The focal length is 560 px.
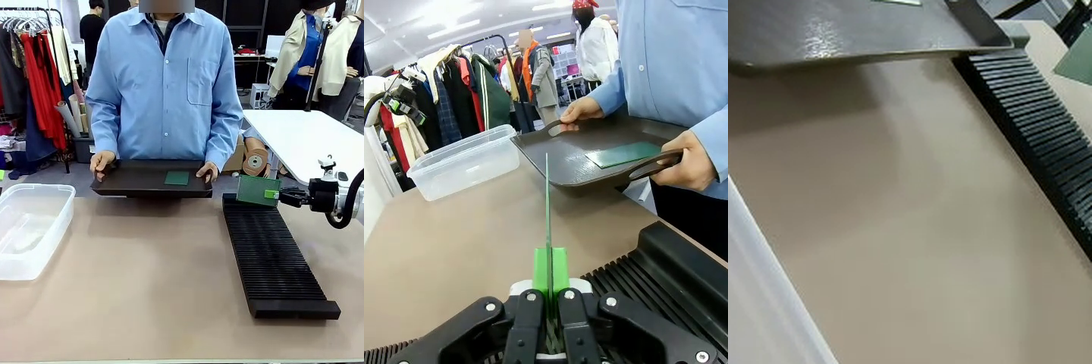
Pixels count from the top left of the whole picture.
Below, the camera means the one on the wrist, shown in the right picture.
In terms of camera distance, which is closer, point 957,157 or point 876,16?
point 876,16

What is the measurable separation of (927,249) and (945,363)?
115 mm

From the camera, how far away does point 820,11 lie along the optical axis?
0.517 metres

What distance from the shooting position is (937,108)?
2.246 ft

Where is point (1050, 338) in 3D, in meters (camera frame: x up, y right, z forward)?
(-0.166, 0.149, 0.571)

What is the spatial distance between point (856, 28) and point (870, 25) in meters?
0.023

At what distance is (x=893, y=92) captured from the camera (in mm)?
650

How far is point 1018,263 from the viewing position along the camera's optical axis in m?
0.610

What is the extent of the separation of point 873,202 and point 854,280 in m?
0.091

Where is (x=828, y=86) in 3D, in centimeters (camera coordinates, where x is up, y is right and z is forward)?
(10.0, -8.6, 58.2)

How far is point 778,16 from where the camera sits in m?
0.475

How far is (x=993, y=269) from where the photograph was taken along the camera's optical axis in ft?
1.890

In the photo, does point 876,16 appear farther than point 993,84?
No

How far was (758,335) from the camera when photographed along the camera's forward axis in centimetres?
31.9

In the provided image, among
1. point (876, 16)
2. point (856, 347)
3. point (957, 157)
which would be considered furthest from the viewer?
point (957, 157)

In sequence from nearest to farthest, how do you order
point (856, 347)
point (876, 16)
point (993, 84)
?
point (856, 347) < point (876, 16) < point (993, 84)

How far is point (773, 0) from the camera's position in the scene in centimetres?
48.3

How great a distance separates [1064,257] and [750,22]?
0.456 meters

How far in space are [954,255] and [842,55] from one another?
0.223 m

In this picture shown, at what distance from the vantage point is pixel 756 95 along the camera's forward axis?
20.16 inches

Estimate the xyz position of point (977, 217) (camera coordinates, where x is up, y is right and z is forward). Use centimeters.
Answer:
(-3.8, 7.4, 61.4)

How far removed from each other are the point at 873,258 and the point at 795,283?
0.086 m
